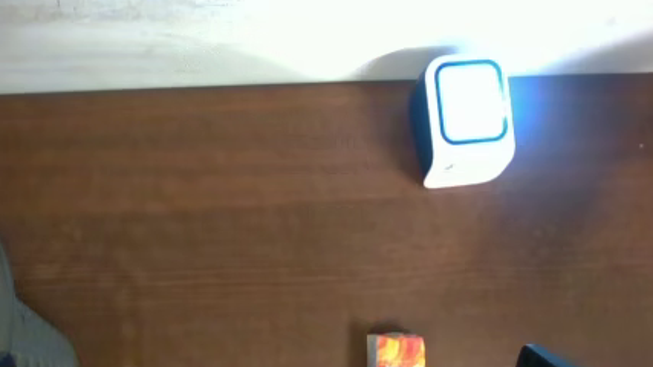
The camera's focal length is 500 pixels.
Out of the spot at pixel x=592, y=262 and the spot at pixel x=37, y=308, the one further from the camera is the spot at pixel x=592, y=262.
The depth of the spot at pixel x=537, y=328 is 53.7 centimeters.
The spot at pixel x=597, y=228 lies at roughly 59.4 centimeters from the camera.
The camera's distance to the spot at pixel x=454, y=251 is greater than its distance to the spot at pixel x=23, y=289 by 9.2 centimeters.
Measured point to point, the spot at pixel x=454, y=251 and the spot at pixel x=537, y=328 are 11.3 centimeters apart.
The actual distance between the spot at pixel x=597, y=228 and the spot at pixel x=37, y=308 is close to 61.0 centimeters.
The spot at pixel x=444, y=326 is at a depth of 52.1 centimeters.
